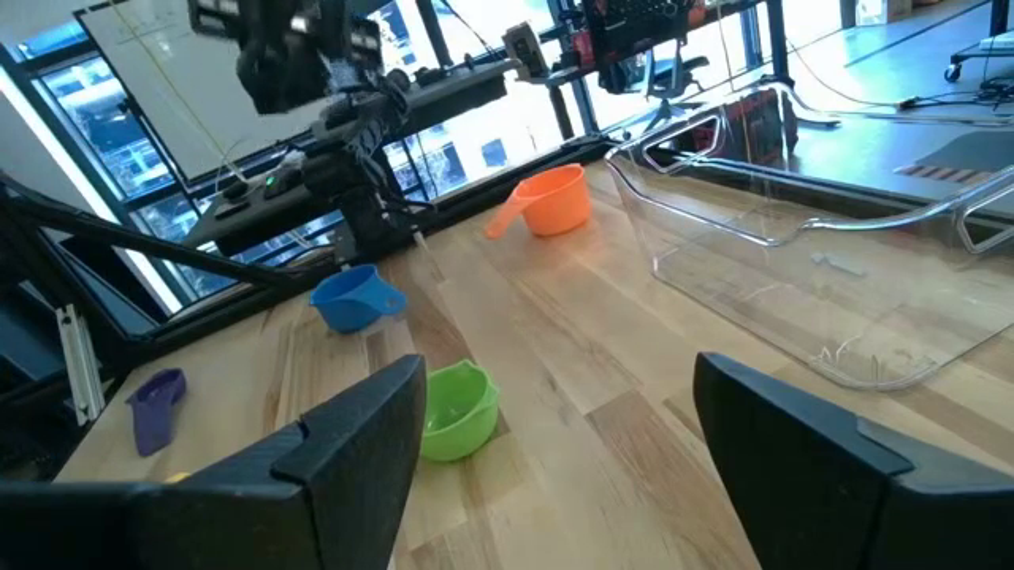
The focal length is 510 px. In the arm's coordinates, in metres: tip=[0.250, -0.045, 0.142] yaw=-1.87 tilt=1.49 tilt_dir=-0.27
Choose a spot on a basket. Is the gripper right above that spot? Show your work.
Basket: at (808, 271)
Spot straight below the gripper: below the image
Gap right in the image ≈ 0.165 m
Gap up in the image ≈ 0.254 m
Image right, in the arm's axes = (cos(yaw), sin(yaw)) = (cos(-1.87), sin(-1.87)) = (-0.295, -0.956)
Image up, in the arm's axes = (-sin(yaw), cos(yaw)) = (0.956, -0.295)
Move = gap right * image right + gap up * image up = 0.165 * (-0.295, -0.956) + 0.254 * (0.956, -0.295) = (0.194, -0.233) m
Goal = tip + move = (0.250, -0.045) + (0.194, -0.233) = (0.444, -0.278) m
Distance to move = sqrt(0.194^2 + (-0.233)^2) = 0.303 m
Lined up (within 0.02 m)? 0.303 >= 0.02, so no
